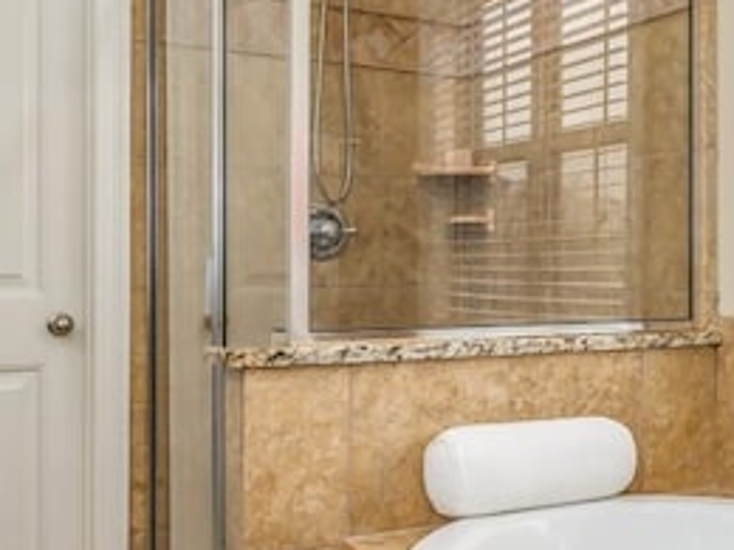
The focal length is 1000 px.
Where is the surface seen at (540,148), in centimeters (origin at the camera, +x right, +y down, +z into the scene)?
(38, -28, 216)

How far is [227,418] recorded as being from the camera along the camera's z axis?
1896 mm

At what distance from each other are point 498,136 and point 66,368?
1408 millimetres

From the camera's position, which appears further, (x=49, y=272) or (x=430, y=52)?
(x=49, y=272)

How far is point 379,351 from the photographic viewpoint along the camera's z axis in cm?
187

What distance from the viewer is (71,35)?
2.89 m

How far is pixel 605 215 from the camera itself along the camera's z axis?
2.21 metres

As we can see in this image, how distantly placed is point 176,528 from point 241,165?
0.95 meters

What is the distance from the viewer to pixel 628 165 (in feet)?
7.31

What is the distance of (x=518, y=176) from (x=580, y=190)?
0.17 metres

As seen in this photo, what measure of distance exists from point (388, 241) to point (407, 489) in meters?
0.48

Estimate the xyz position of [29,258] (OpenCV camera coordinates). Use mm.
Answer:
(-858, -44, 2860)

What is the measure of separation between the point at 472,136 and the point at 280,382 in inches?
26.5

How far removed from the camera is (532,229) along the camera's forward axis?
2144 millimetres

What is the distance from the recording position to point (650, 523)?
1842 mm

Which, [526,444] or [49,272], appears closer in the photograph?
[526,444]

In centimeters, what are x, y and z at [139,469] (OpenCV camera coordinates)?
(-59, 52, 286)

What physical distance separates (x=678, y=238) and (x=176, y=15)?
53.8 inches

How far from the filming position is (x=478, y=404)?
6.46 feet

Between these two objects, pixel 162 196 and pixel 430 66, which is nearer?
pixel 430 66

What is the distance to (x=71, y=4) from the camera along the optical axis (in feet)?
9.46
